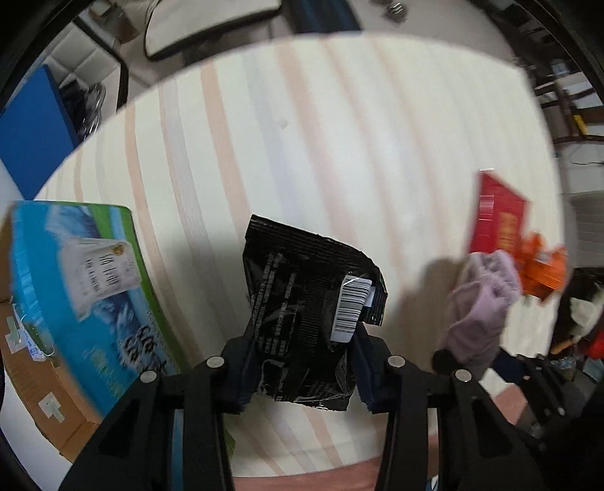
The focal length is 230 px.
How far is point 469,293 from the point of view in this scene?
0.114m

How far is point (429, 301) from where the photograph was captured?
0.168 m

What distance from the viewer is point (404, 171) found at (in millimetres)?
149

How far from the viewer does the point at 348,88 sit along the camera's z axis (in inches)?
5.38

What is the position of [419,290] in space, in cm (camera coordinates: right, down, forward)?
(9.2, 2.6, 16.5)

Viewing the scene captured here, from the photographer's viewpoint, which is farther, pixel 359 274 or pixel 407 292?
pixel 407 292

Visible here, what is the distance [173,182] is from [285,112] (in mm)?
94

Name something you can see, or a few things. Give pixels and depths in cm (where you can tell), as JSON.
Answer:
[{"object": "blue box", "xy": [87, 287]}, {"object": "black snack bag", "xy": [310, 314], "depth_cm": 8.4}, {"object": "striped tabletop", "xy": [302, 144], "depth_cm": 14.3}]

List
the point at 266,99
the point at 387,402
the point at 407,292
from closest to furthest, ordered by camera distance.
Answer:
1. the point at 387,402
2. the point at 266,99
3. the point at 407,292

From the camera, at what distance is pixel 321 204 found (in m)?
0.151

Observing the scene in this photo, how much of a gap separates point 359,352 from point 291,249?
4.7 centimetres

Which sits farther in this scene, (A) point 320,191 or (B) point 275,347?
(A) point 320,191

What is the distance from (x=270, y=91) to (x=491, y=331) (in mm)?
216

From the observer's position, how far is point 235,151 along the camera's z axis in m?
0.142

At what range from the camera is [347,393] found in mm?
97

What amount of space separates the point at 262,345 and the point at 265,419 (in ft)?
0.500

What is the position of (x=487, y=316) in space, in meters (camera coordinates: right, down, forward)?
(0.106, 0.035, 0.099)

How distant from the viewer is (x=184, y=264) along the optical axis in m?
0.153
